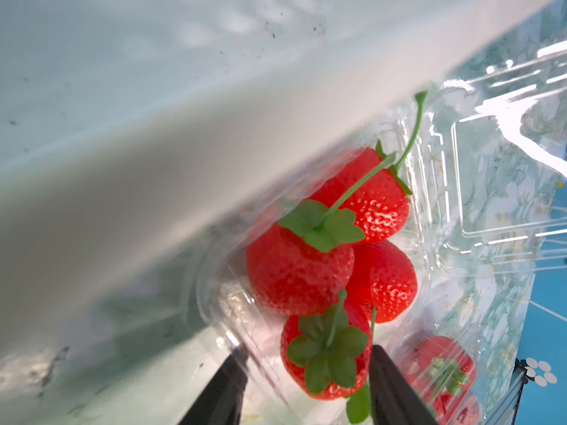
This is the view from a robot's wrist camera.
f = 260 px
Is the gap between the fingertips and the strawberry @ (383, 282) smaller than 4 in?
yep
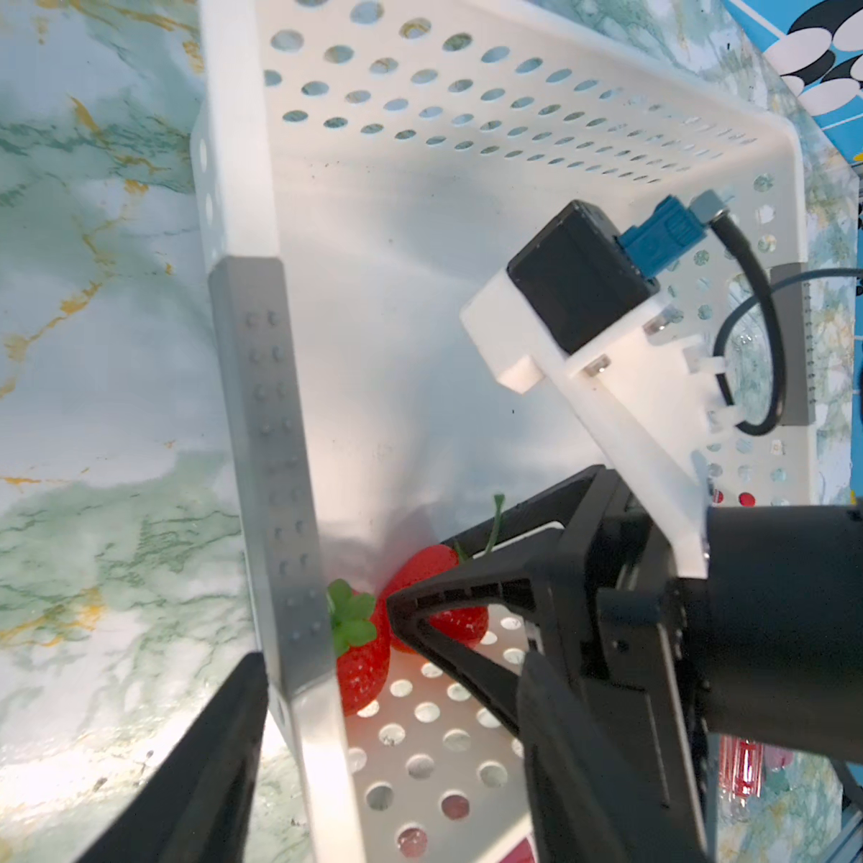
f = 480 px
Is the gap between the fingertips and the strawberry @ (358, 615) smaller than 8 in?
yep
